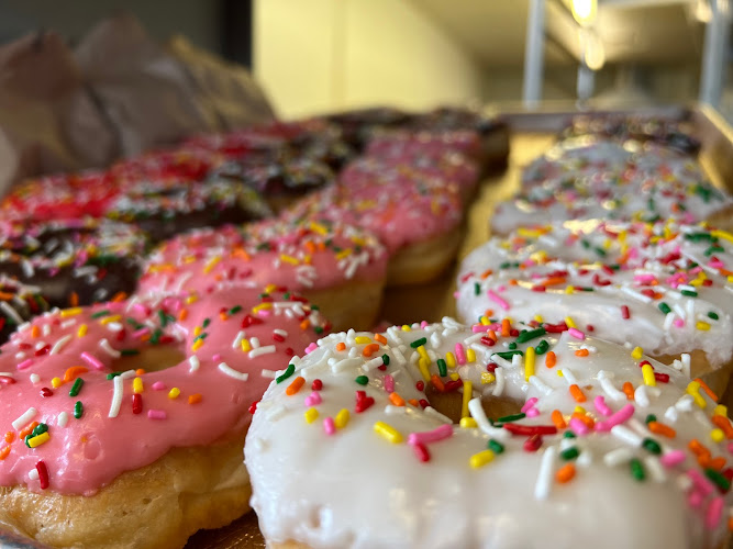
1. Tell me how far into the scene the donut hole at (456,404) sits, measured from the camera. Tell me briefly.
The camera is 21.8 centimetres from the donut hole at (456,404).
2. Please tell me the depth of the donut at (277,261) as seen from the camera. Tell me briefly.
Its depth is about 30.7 centimetres.
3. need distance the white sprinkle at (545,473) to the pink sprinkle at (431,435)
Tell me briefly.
Best guess: 2.3 centimetres.
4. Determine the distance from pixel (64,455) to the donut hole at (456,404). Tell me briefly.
About 8.4 centimetres.
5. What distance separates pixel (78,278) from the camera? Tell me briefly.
Estimated at 30.9 centimetres.
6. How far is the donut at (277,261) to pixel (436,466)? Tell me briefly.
It comes to 14.0 centimetres.
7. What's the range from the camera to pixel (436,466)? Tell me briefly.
It's about 17.9 centimetres away.
